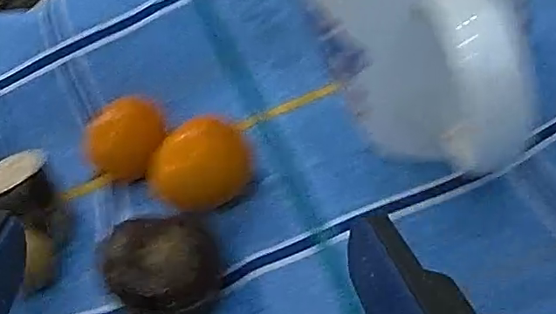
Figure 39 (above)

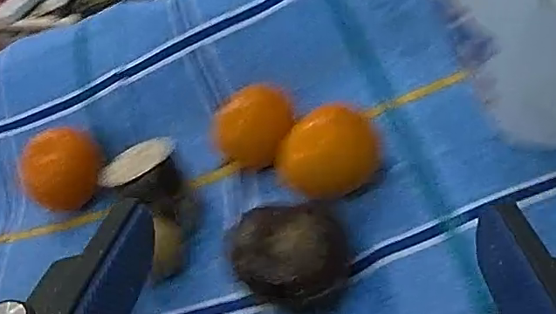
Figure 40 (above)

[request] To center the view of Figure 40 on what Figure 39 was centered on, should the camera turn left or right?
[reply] right
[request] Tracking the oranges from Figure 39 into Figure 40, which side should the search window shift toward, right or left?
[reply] right
